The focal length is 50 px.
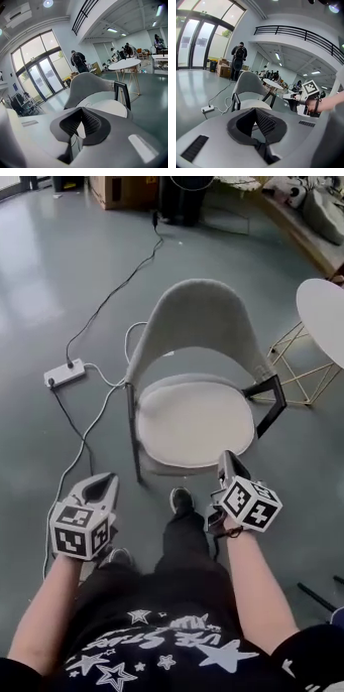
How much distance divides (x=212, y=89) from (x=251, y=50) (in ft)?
11.68

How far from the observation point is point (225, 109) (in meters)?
0.72

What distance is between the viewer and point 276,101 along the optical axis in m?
1.80

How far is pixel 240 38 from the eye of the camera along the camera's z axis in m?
2.13

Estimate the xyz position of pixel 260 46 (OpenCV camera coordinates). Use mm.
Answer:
(134, -3057, 3442)

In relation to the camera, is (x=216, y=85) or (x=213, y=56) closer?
(x=216, y=85)

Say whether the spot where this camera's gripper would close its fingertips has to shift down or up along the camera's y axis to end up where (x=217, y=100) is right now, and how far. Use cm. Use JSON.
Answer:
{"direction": "down", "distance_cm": 30.0}

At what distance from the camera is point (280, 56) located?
382.3 centimetres

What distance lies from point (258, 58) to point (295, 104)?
4.86 metres

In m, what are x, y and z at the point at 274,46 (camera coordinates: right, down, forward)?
(1.010, -2.413, 2.698)

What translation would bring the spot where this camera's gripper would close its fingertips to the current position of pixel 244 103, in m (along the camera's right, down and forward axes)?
(-0.177, 0.177, 0.426)

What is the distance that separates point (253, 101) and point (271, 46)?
3793 mm

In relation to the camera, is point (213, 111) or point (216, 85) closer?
point (213, 111)

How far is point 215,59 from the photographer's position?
5.900 ft

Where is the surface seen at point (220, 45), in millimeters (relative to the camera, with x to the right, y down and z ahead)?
(-2025, -2074, 1694)

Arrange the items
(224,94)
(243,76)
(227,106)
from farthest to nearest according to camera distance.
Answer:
(224,94) → (227,106) → (243,76)

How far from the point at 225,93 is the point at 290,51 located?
3874 mm

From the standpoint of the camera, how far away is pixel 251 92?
5.478 ft

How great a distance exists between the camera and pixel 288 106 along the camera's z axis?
180.6 centimetres

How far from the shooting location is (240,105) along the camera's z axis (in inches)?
11.25

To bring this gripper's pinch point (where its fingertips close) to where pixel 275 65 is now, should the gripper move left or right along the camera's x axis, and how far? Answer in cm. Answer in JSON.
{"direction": "right", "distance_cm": 183.9}

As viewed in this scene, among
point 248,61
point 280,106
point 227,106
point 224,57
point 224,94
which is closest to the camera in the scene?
point 227,106

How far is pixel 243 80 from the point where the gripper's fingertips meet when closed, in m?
0.47

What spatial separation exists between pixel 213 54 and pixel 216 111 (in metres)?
2.79

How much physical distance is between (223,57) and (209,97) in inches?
99.06

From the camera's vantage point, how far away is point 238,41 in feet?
7.01

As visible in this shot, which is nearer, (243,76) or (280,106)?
(243,76)
